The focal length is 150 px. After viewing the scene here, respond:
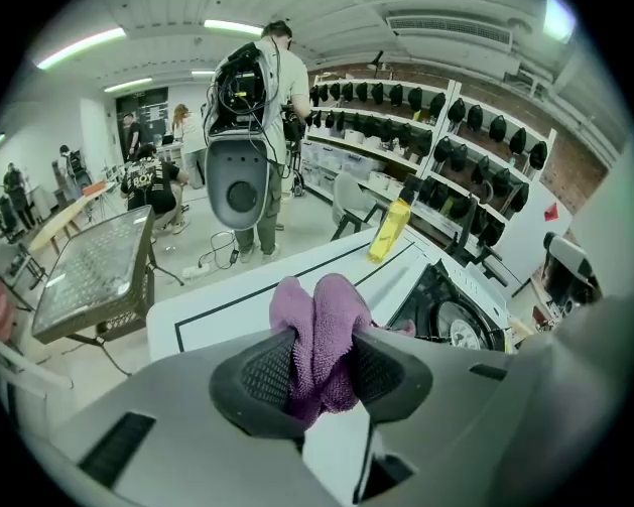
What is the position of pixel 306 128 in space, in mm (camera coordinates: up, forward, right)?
(2170, 2184, -174)

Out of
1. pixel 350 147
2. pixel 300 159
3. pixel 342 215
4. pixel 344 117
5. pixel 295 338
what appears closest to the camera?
pixel 295 338

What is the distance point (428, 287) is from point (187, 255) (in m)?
1.701

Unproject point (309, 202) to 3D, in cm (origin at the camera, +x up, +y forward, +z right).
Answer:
(84.0, 239.6, -11.5)

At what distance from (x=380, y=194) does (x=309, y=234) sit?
1.033 metres

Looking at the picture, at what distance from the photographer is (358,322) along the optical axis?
96mm

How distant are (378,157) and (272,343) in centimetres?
252.3

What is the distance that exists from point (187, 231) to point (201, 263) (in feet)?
2.057

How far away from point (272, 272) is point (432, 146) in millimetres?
1828

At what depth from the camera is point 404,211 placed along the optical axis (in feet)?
0.879

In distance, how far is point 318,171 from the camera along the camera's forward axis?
2383 millimetres

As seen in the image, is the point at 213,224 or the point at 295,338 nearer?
the point at 295,338

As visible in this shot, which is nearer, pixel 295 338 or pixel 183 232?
pixel 295 338

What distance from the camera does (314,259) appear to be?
0.327m

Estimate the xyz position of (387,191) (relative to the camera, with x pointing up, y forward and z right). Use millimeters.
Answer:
(775, 1704, 875)

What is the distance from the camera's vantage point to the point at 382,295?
0.287m

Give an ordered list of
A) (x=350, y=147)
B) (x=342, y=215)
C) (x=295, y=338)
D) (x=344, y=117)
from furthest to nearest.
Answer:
(x=350, y=147), (x=344, y=117), (x=342, y=215), (x=295, y=338)

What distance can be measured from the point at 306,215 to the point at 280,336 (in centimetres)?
207.3

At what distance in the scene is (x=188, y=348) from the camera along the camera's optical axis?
150 mm

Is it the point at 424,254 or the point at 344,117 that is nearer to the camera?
the point at 424,254

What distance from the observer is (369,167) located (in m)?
1.741

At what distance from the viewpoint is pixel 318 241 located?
1698 millimetres

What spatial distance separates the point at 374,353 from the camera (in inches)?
2.87
